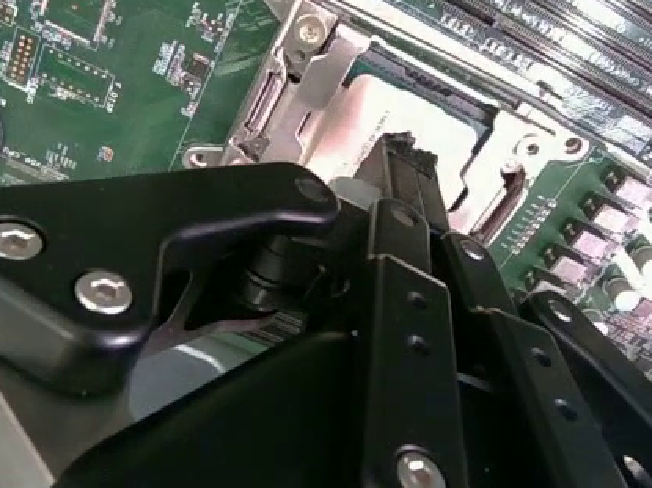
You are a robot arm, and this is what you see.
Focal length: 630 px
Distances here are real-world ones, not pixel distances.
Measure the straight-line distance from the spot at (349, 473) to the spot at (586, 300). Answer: roughly 16.2 cm
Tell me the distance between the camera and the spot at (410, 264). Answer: roughly 11.0 cm
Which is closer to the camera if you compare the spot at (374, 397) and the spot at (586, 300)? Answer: the spot at (374, 397)
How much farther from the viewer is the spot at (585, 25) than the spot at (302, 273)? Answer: roughly 4.3 cm
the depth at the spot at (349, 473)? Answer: roughly 6.7 cm
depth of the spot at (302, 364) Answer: roughly 8.4 cm
